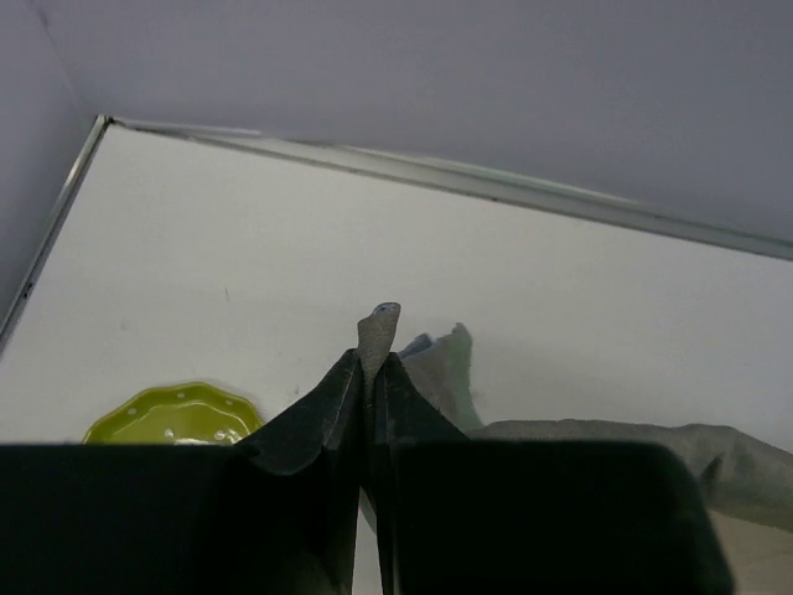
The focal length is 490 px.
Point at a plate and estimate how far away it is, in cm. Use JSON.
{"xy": [186, 414], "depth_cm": 46.9}
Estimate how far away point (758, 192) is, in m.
0.616
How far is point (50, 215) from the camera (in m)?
0.545
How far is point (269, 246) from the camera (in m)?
0.558
